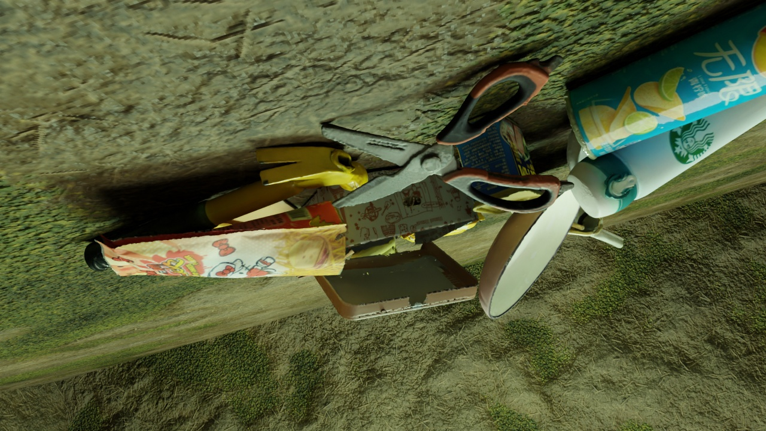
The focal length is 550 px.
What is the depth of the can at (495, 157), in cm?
55.2
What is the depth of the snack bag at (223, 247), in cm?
51.1
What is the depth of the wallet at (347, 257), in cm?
102.7
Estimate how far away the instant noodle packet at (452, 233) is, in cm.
96.2
